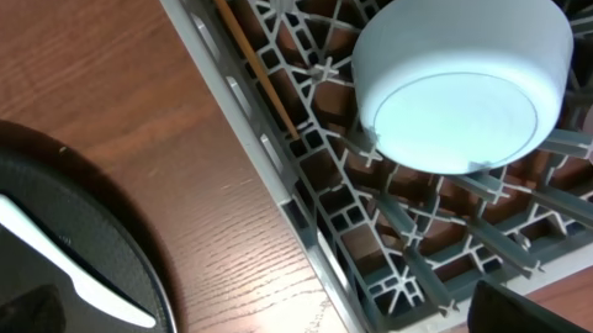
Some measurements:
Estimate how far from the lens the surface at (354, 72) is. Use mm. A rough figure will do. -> 244 mm.
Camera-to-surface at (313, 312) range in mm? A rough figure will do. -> 348 mm.
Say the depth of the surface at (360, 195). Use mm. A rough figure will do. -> 312 mm.
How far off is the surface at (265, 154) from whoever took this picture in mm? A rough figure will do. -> 218 mm.
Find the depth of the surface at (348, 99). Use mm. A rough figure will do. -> 309 mm.
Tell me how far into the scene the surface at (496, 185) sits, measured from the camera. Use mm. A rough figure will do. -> 239 mm.
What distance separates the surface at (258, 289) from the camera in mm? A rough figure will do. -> 343 mm.
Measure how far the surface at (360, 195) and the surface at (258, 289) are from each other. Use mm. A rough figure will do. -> 121 mm.
